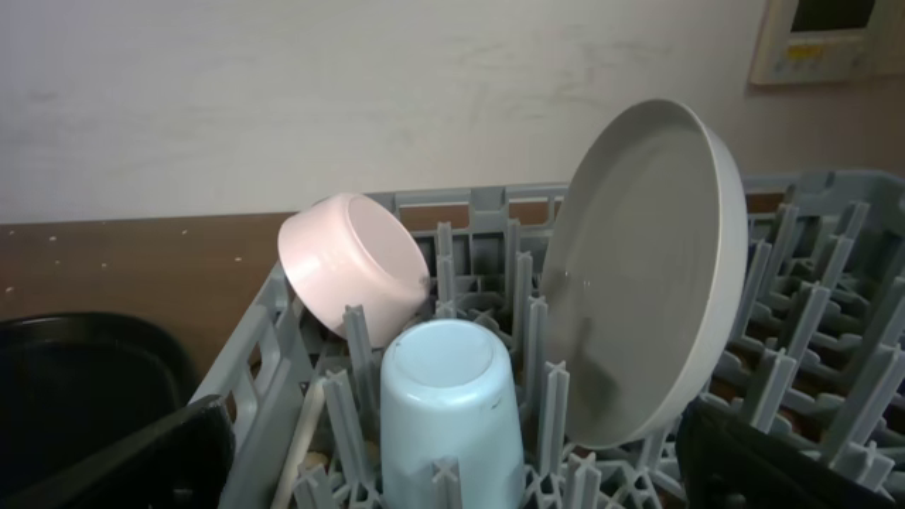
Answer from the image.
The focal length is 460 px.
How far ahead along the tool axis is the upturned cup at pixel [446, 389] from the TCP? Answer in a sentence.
Measured along the approach axis, the fingertips are short of the upturned cup at pixel [446, 389] by 77 millimeters.
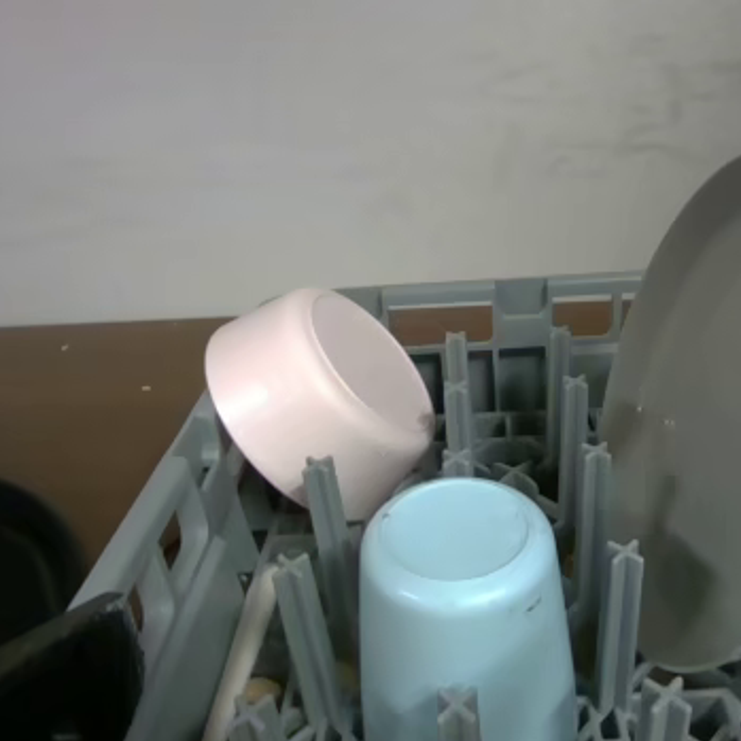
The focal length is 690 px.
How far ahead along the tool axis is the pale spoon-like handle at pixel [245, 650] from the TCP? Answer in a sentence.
Measured along the approach axis, the fingertips are short of the pale spoon-like handle at pixel [245, 650] by 142 millimeters.
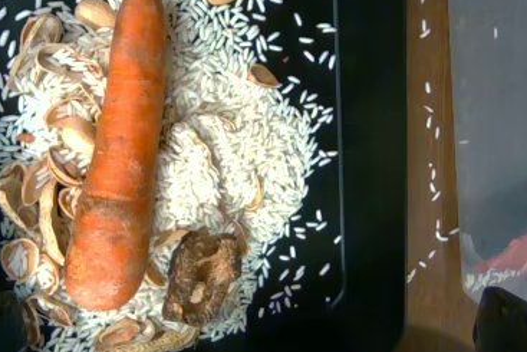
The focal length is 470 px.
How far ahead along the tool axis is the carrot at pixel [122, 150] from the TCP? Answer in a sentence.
Measured along the approach axis, the fingertips are short of the carrot at pixel [122, 150] by 88 millimeters.
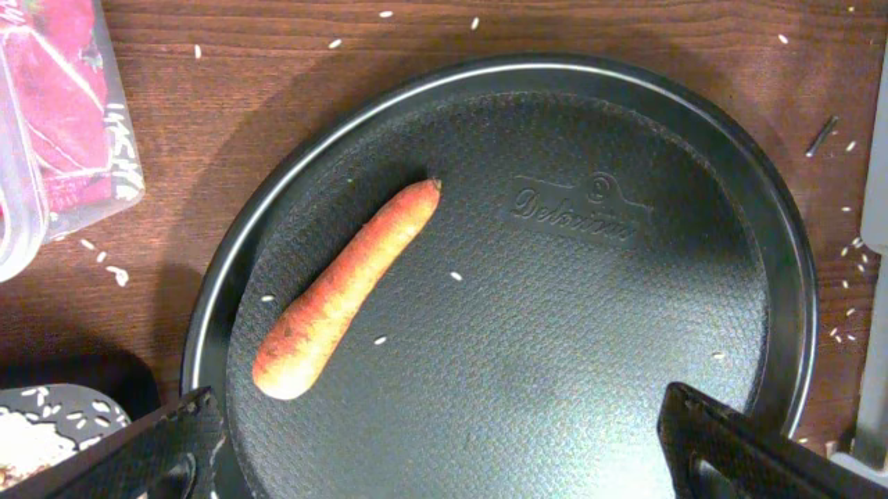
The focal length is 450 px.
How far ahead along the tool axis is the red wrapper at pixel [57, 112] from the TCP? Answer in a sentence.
Measured along the approach axis, the fingertips are short of the red wrapper at pixel [57, 112] by 123 millimeters.
